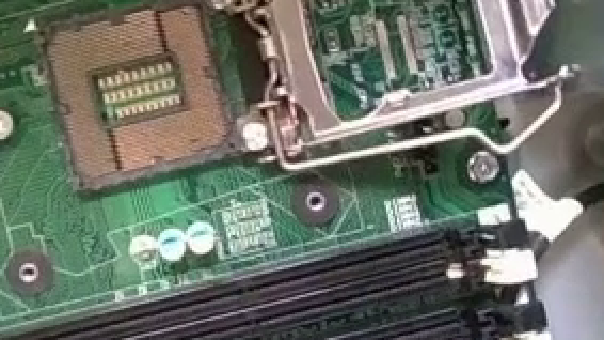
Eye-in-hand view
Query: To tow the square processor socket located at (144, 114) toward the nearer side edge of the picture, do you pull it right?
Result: no
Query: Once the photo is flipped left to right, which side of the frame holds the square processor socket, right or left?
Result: right
